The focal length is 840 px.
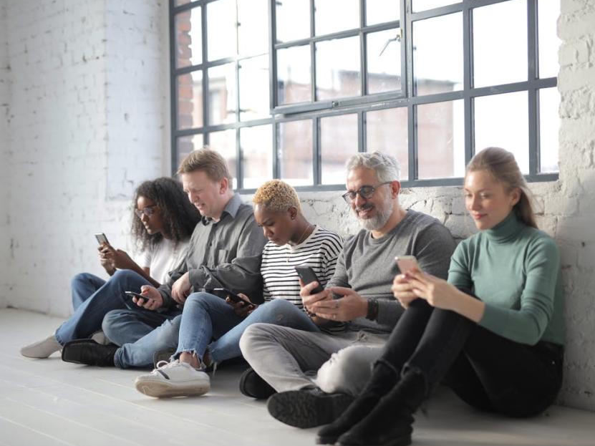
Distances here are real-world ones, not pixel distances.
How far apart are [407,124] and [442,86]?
0.30 m

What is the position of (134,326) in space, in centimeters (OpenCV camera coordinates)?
(-86, 54, 442)

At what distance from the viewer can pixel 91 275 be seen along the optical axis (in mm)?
4981

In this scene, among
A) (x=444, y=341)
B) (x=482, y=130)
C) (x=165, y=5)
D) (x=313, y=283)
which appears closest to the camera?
(x=444, y=341)

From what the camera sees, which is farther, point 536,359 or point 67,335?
point 67,335

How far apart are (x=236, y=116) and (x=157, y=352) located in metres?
2.10

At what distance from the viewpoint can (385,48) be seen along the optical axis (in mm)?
4553

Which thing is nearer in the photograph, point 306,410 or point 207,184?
point 306,410

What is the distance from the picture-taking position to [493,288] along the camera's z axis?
3125 millimetres

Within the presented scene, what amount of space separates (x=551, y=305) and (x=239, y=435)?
1.19 metres

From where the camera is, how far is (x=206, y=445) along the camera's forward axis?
2.87 meters

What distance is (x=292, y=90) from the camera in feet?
17.1

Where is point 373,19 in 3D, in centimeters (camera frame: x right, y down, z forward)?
(42, -112, 464)

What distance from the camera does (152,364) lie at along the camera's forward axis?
433cm

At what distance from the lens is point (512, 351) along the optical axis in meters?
2.86

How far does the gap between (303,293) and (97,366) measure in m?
1.62

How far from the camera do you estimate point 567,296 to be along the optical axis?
3.35 metres

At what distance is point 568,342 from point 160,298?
208 cm

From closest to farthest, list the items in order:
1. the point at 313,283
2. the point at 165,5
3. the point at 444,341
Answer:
the point at 444,341, the point at 313,283, the point at 165,5

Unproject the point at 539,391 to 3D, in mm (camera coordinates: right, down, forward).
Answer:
(866, 602, 3006)

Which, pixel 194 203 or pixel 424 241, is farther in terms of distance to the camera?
pixel 194 203

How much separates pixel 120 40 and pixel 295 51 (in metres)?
1.57

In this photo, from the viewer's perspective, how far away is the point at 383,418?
2.63 meters
